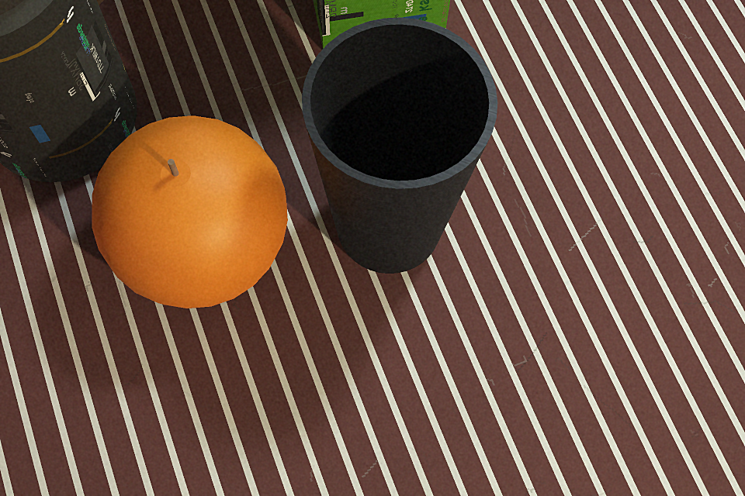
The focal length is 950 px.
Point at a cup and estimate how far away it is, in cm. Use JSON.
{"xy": [396, 131], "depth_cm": 41.0}
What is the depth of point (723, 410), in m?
0.414
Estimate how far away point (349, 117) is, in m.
0.389
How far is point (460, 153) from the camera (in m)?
0.384
